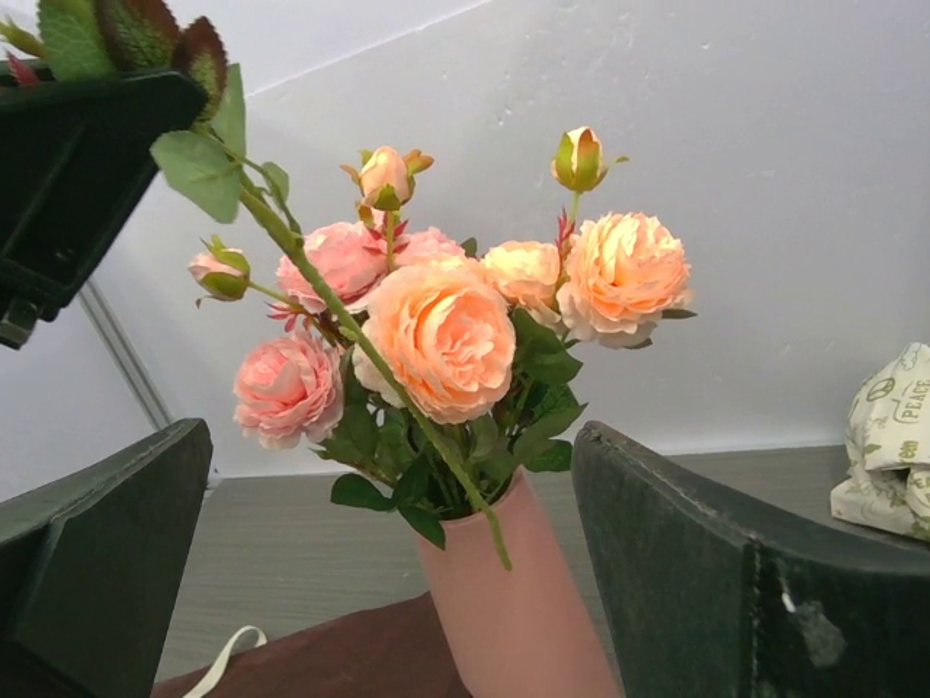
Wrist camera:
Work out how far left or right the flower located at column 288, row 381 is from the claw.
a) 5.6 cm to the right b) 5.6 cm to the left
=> b
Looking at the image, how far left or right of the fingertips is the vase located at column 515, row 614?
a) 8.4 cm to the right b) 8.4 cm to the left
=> a
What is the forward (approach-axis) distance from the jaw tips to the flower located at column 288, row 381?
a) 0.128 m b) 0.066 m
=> a
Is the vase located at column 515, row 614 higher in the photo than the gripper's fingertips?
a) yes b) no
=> b
